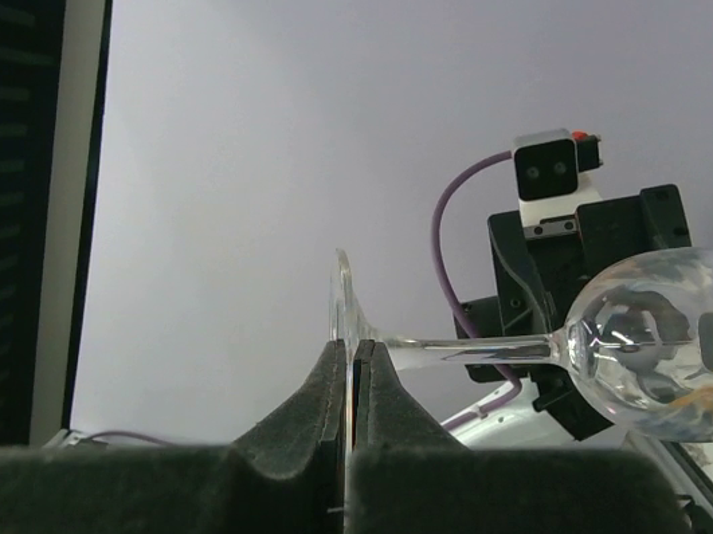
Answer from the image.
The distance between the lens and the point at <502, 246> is 13 inches.
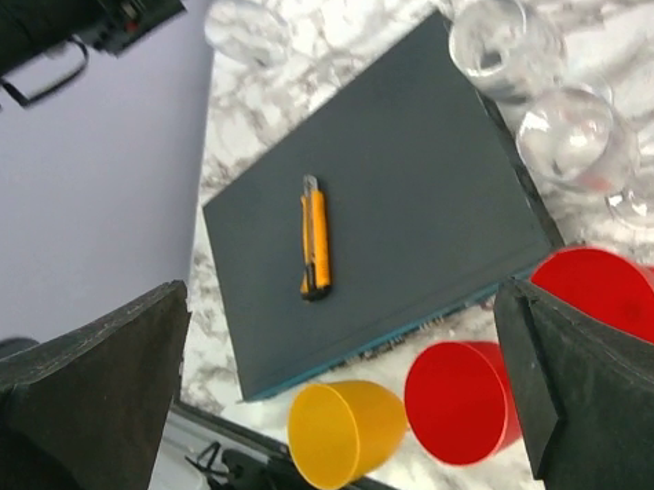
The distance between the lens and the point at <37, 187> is 30 inches.
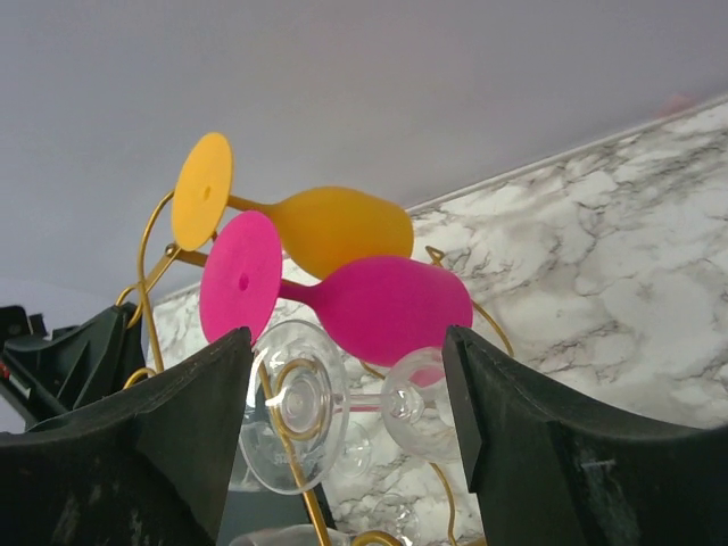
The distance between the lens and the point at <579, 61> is 15 inches.
